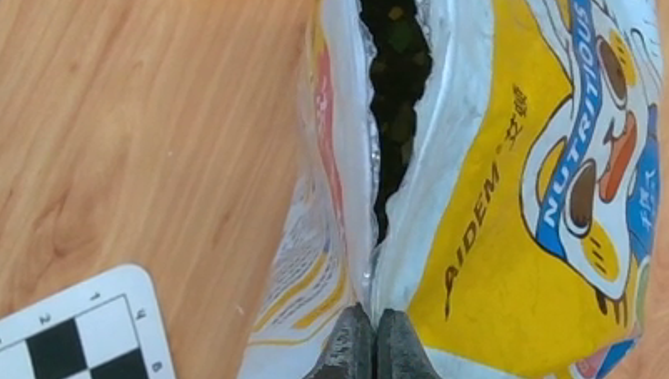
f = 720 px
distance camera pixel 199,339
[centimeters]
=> 45.6
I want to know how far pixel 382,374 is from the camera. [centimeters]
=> 10.6
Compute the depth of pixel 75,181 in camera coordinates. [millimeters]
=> 521
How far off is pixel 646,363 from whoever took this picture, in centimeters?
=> 38.6
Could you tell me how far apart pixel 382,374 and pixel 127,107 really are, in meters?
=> 0.462
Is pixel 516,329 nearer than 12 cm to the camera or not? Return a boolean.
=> false
